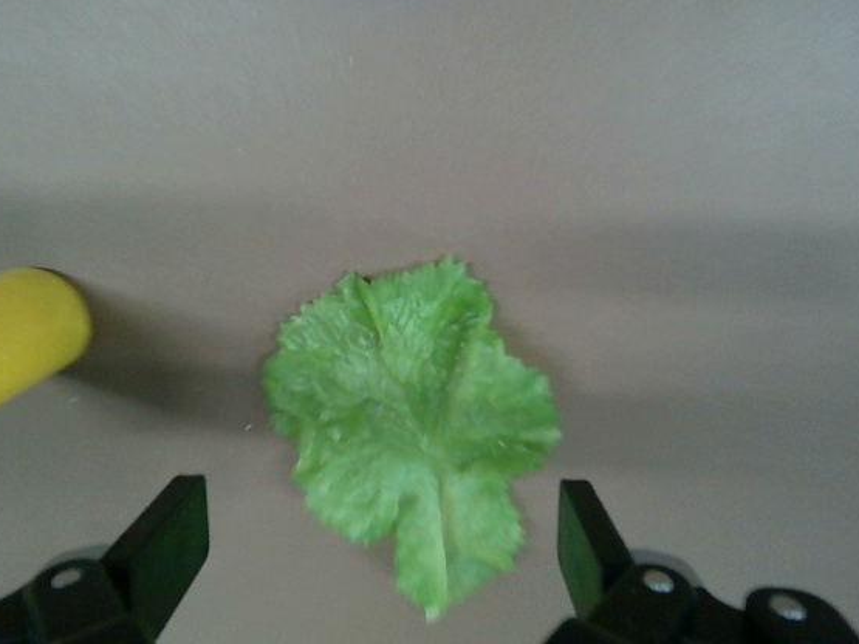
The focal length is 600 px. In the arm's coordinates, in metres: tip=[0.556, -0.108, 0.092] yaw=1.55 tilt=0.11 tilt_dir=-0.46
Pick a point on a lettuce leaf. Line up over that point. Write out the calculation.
Lettuce leaf: at (412, 428)
Going straight down, the gripper lands at: (409, 375)
Offset right in the image ~ 0.001 m
Offset up in the image ~ -0.025 m
Image right, in the arm's axes = (cos(yaw), sin(yaw)) = (cos(1.55), sin(1.55)) = (0.021, 1.000)
Image up, in the arm's axes = (-sin(yaw), cos(yaw)) = (-1.000, 0.021)
Move = offset right * image right + offset up * image up = 0.001 * (0.021, 1.000) + (-0.025) * (-1.000, 0.021) = (0.025, 0.000) m
Target = tip + move = (0.556, -0.108) + (0.025, 0.000) = (0.581, -0.108) m
Length of the move = sqrt(0.025**2 + 0.000**2) = 0.025 m
Already lined up (within 0.02 m)? 0.025 >= 0.02, so no
